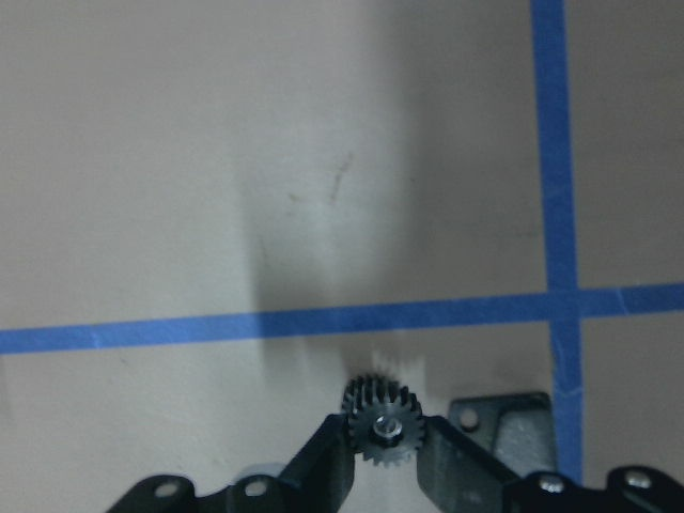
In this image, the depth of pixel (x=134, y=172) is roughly 17 cm.
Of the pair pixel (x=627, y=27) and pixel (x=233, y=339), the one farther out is pixel (x=233, y=339).
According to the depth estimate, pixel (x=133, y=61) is 17 cm from the camera.
